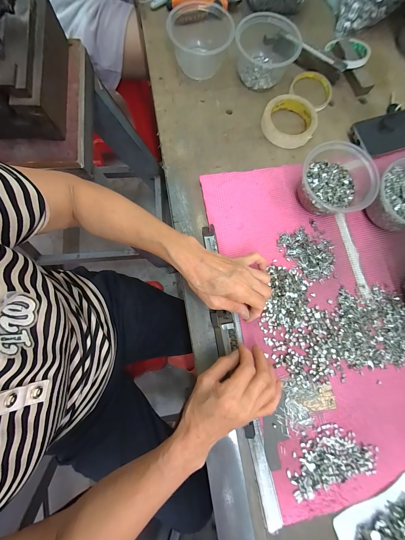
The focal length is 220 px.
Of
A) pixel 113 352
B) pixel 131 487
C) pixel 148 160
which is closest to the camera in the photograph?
pixel 131 487

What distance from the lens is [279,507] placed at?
0.975 ft

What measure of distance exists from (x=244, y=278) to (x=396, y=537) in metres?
0.40

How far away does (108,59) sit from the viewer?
65.9 cm

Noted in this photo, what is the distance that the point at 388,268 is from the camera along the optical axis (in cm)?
37.2

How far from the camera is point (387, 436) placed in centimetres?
32.4

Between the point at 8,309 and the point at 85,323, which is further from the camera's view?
the point at 85,323

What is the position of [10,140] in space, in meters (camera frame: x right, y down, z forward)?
(-0.370, -0.250, 0.423)

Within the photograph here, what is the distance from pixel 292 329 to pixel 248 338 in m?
0.07

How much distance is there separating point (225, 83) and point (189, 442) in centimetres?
59.8

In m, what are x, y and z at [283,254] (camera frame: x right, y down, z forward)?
(0.135, -0.027, 0.365)

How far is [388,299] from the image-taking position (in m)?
0.35

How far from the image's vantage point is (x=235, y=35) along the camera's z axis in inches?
14.64

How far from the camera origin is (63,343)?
27.5 centimetres

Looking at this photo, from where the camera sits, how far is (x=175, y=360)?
3.258 feet

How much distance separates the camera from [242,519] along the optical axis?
0.987 feet

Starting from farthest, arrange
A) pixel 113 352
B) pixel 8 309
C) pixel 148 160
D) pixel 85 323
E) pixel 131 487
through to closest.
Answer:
pixel 148 160, pixel 113 352, pixel 85 323, pixel 131 487, pixel 8 309

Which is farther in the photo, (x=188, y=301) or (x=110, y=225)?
(x=188, y=301)

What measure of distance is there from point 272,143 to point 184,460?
20.08 inches

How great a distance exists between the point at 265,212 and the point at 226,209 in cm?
6.8

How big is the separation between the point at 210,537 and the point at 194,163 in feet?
3.65

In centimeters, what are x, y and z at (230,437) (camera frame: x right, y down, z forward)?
(4.1, 24.2, 31.7)

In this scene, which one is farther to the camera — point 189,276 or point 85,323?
point 85,323
